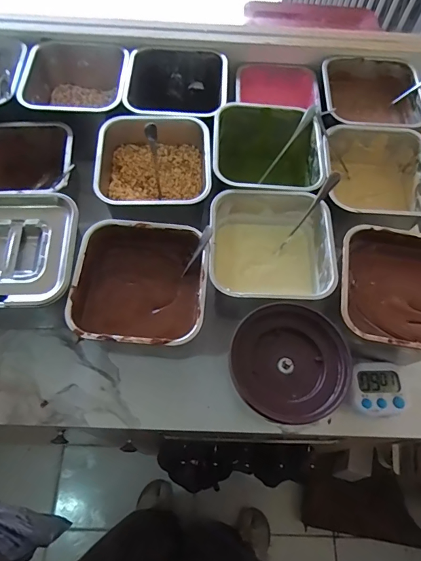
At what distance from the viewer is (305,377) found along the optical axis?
0.390 m

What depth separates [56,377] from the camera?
472mm

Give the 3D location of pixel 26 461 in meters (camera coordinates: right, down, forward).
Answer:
(-0.546, 0.538, 1.156)

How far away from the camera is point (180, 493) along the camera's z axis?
1.124m

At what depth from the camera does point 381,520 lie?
1024 mm

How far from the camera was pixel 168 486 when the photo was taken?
3.665 ft

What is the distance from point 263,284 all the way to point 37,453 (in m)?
1.041

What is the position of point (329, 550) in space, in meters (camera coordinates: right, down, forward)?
(0.325, 0.736, 1.061)

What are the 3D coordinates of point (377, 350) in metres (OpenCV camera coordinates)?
(0.199, 0.083, 0.464)

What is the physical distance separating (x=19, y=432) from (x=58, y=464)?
0.493ft

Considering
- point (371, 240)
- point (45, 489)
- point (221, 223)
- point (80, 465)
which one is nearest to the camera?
point (371, 240)

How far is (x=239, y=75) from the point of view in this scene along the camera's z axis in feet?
1.855

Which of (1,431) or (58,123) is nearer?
(58,123)

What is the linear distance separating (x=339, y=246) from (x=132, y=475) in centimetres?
122.2

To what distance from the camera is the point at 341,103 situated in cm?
57.9

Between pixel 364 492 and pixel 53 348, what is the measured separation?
933mm

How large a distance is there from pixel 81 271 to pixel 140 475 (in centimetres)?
116.5

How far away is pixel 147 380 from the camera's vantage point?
51.2cm

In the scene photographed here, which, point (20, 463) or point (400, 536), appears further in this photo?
point (20, 463)

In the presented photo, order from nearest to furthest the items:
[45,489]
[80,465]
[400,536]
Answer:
[400,536] < [45,489] < [80,465]

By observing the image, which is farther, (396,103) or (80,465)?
(80,465)

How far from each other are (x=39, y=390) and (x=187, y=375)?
0.609ft

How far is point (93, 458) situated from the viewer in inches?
51.26
